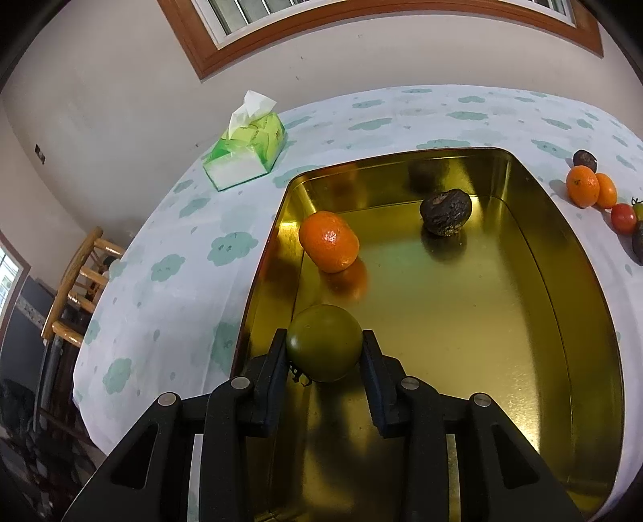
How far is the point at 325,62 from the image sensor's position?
554mm

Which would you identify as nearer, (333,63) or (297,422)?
(297,422)

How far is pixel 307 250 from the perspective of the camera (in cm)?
15.5

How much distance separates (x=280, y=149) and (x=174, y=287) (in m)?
0.253

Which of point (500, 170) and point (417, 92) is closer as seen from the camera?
point (500, 170)

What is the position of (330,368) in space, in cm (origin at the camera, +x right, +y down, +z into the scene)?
(0.3, 4.0, 9.8)

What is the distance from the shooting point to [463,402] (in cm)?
6.6

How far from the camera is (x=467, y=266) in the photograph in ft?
0.477

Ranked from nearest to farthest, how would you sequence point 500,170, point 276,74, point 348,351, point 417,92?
point 348,351, point 500,170, point 417,92, point 276,74

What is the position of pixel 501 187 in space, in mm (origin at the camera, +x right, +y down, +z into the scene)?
(146, -69, 154)

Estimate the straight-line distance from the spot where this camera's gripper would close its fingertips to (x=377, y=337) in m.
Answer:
0.034

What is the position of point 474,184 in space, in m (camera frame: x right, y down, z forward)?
(0.123, -0.071, 0.164)

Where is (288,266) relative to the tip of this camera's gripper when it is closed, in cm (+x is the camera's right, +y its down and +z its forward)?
(-2.3, -3.9, 3.3)

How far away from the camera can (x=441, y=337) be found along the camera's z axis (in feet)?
0.413

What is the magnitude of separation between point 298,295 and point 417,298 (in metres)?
0.081

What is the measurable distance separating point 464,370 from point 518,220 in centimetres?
12.3

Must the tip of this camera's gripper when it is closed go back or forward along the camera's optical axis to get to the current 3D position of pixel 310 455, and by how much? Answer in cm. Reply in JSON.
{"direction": "back", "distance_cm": 2.3}

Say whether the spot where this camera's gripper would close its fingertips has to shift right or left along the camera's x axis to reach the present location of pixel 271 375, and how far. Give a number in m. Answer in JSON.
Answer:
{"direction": "left", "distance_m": 0.018}

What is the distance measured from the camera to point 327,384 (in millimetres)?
131

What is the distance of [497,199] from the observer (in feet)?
0.541

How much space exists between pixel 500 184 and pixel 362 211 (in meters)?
0.123

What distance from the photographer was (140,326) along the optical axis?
0.219 m

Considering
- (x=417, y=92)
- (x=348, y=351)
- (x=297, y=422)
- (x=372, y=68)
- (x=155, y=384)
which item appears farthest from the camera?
(x=372, y=68)

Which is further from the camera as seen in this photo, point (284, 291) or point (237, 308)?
point (237, 308)

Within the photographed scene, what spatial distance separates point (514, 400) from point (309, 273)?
161 millimetres

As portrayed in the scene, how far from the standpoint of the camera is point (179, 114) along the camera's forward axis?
28.79 inches

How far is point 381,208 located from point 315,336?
0.140 m
